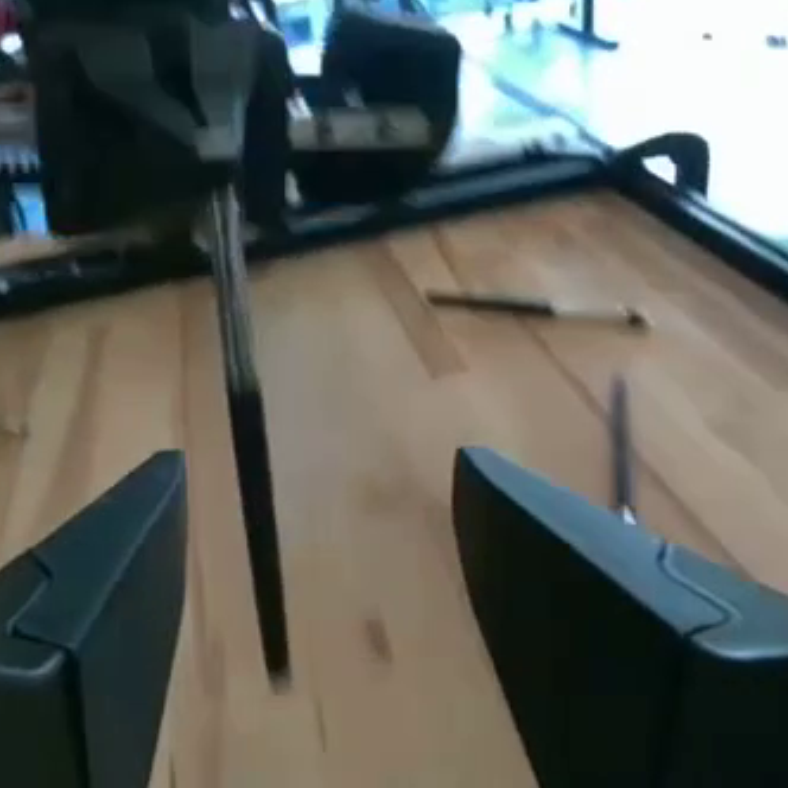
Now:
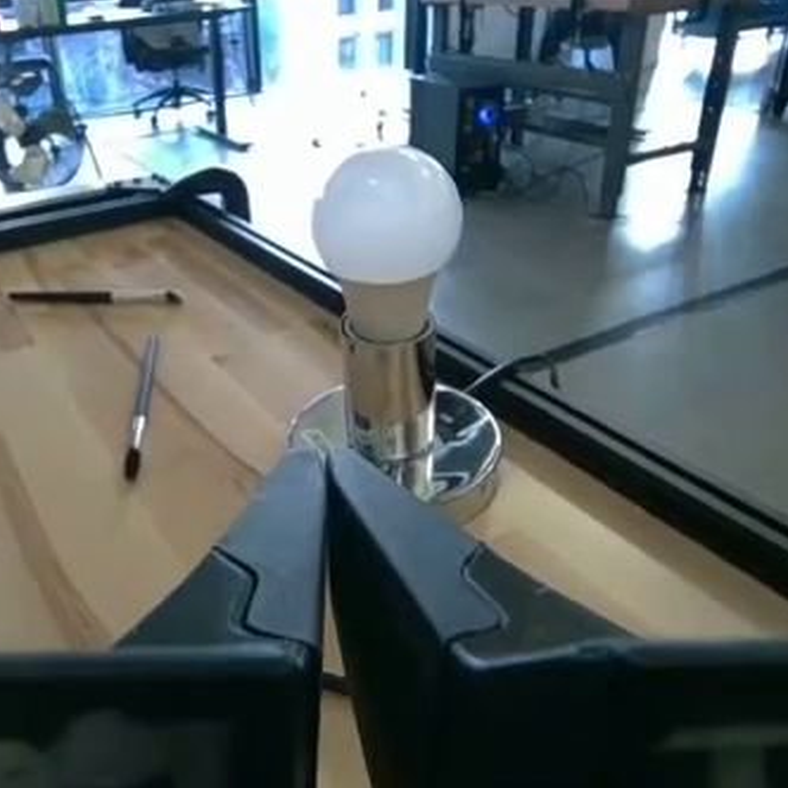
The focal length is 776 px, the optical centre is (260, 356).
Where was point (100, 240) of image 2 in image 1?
[521, 220]
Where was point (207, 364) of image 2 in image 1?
[703, 433]
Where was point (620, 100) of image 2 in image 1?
out of view
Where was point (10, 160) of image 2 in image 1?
hidden
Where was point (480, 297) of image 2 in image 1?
out of view
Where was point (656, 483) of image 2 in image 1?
out of view
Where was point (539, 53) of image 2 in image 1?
out of view
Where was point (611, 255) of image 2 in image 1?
out of view
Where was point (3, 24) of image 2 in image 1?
out of view
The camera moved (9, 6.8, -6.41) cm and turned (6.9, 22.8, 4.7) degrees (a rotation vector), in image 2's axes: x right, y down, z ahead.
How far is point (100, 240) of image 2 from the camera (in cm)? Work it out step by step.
In image 1: (521, 220)
Lens distortion: small
Without the rotation = (521, 220) rotated by (-6.9, -22.8, -4.7) degrees = (194, 313)
Disparity in x = 194 − 100 = 94 px
Pixels from centre = 194 − 260 = -66 px
Depth = (focal length × move right − pixels from centre × move ahead) ÷ disparity = (776 × 9 − (-66) × (-6.41)) ÷ 94 = (6984 − 423.06) ÷ 94 = 6560.94 ÷ 94 = 69.8 cm
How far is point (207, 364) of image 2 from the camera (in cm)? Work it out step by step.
In image 1: (703, 433)
Lens distortion: small
Without the rotation = (703, 433) rotated by (-6.9, -22.8, -4.7) degrees = (366, 493)
Disparity in x = 366 − 207 = 159 px
Pixels from centre = 366 − 260 = 106 px
Depth = (focal length × move right − pixels from centre × move ahead) ÷ disparity = (776 × 9 − 106 × (-6.41)) ÷ 159 = (6984 − (-679.46)) ÷ 159 = 7663.46 ÷ 159 = 48.2 cm
